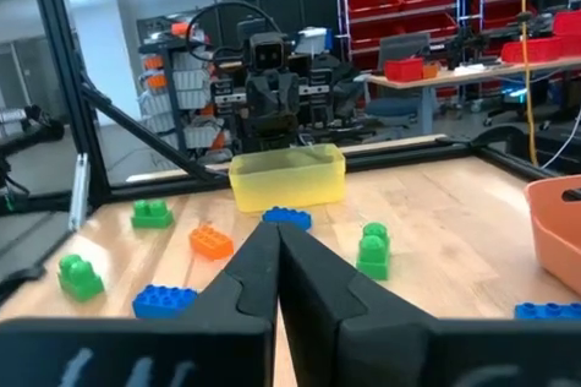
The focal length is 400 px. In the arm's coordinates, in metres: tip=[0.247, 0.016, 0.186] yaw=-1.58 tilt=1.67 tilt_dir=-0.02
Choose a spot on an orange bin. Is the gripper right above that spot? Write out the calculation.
Orange bin: at (577, 229)
Where the gripper would land: below the image
Error right in the image ≈ 0.310 m
Error up in the image ≈ 0.268 m
Image right, in the arm's axes = (cos(yaw), sin(yaw)) = (cos(-1.58), sin(-1.58)) = (-0.009, -1.000)
Image up, in the arm's axes = (-sin(yaw), cos(yaw)) = (1.000, -0.009)
Move = error right × image right + error up × image up = 0.310 × (-0.009, -1.000) + 0.268 × (1.000, -0.009) = (0.265, -0.312) m
Goal = tip + move = (0.247, 0.016) + (0.265, -0.312) = (0.512, -0.296) m
Length of the move = √(0.265² + (-0.312)²) = 0.409 m
Lined up (within 0.02 m)? 0.409 ≥ 0.02, so no
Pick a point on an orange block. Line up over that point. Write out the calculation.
Orange block: at (210, 241)
Where the gripper would land: below the image
Error right in the image ≈ -0.071 m
Error up in the image ≈ 0.366 m
Image right, in the arm's axes = (cos(yaw), sin(yaw)) = (cos(-1.58), sin(-1.58)) = (-0.009, -1.000)
Image up, in the arm's axes = (-sin(yaw), cos(yaw)) = (1.000, -0.009)
Move = error right × image right + error up × image up = -0.071 × (-0.009, -1.000) + 0.366 × (1.000, -0.009) = (0.367, 0.068) m
Goal = tip + move = (0.247, 0.016) + (0.367, 0.068) = (0.614, 0.084) m
Length of the move = √(0.367² + 0.068²) = 0.373 m
Lined up before moving (within 0.02 m)? 0.373 ≥ 0.02, so no
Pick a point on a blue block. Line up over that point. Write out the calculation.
Blue block: at (162, 301)
Where the gripper would land: below the image
Error right in the image ≈ -0.115 m
Error up in the image ≈ 0.251 m
Image right, in the arm's axes = (cos(yaw), sin(yaw)) = (cos(-1.58), sin(-1.58)) = (-0.009, -1.000)
Image up, in the arm's axes = (-sin(yaw), cos(yaw)) = (1.000, -0.009)
Move = error right × image right + error up × image up = -0.115 × (-0.009, -1.000) + 0.251 × (1.000, -0.009) = (0.252, 0.113) m
Goal = tip + move = (0.247, 0.016) + (0.252, 0.113) = (0.499, 0.129) m
Length of the move = √(0.252² + 0.113²) = 0.276 m
Lined up before moving (within 0.02 m)? 0.276 ≥ 0.02, so no
